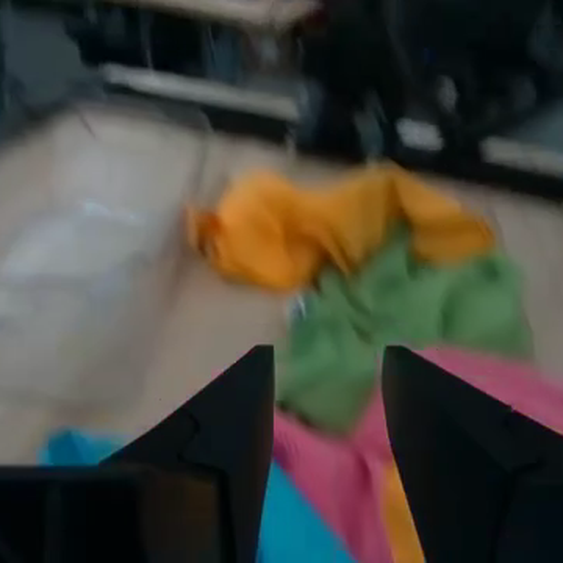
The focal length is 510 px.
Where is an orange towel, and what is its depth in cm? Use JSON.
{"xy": [280, 229], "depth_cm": 44.2}
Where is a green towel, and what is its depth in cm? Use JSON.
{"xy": [413, 304], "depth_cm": 38.5}
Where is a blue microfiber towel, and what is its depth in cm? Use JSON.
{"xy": [297, 538], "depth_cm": 17.7}
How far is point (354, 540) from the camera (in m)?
0.194
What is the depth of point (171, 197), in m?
0.532
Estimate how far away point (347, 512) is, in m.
0.206
